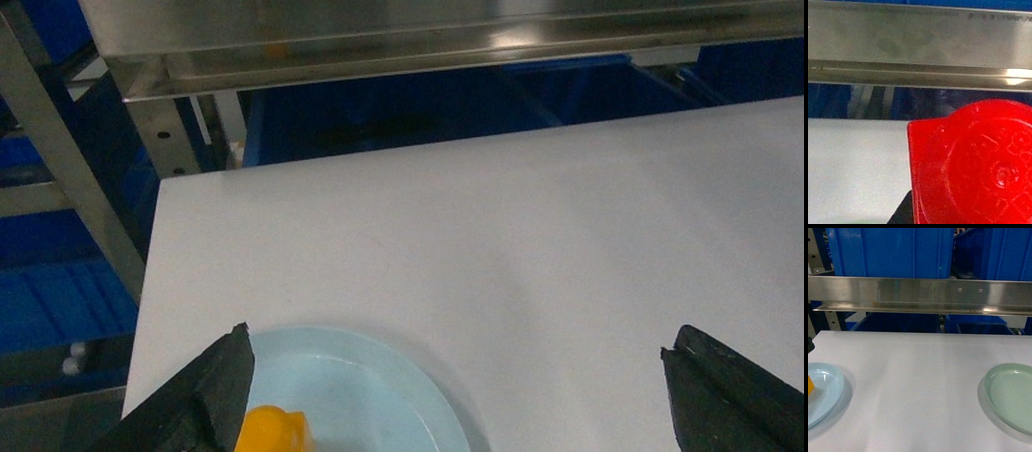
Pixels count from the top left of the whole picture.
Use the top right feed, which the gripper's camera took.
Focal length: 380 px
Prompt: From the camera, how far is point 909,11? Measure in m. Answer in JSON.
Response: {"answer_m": 0.387}

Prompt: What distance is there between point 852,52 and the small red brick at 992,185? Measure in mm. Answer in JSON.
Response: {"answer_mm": 373}

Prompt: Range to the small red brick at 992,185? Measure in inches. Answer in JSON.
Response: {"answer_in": 2.6}

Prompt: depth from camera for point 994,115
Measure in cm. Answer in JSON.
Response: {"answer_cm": 6.9}

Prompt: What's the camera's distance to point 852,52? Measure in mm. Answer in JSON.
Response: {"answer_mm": 421}

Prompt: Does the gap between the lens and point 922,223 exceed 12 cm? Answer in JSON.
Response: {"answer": false}

